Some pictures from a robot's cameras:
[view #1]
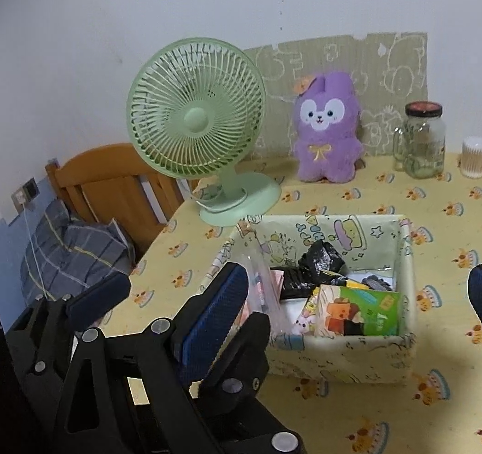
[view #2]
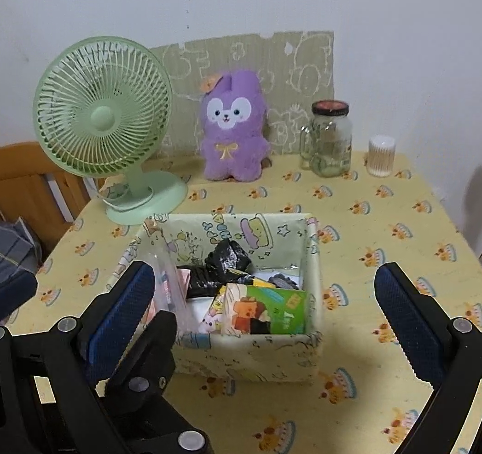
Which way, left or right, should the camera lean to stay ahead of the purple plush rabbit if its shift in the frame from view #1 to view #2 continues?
left
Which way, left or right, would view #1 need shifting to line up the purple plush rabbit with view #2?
left
